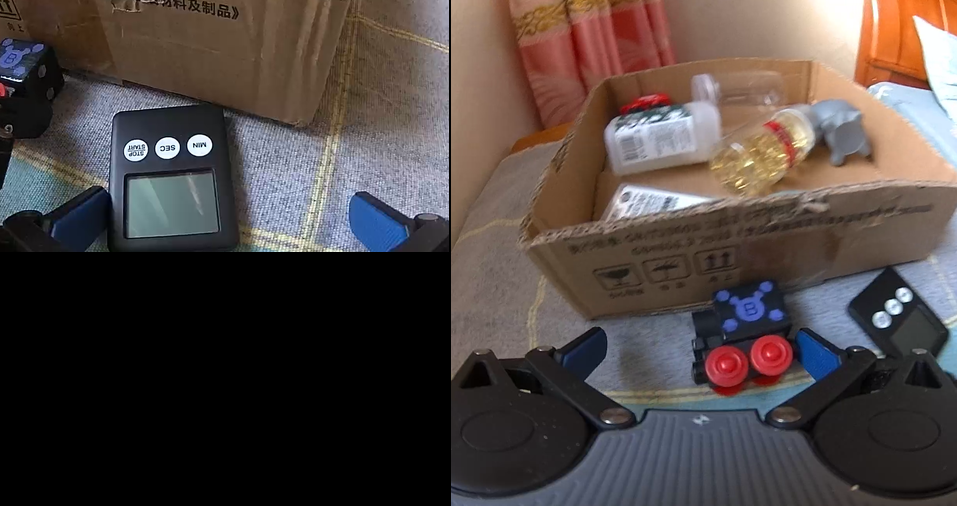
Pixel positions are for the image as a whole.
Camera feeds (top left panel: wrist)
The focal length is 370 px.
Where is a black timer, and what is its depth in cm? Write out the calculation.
Location: (169, 179)
Opposite edges: (109, 186), (230, 175)
Size in pixels = √((230 - 109)² + (186 - 175)²) = 121 px
Real size ≈ 5.1 cm
Depth = focal length · real size / size in pixels = 370 · 5.1 / 121 = 15.6 cm
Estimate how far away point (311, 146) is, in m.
0.169
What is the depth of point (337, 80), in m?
0.195
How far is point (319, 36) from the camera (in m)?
0.124
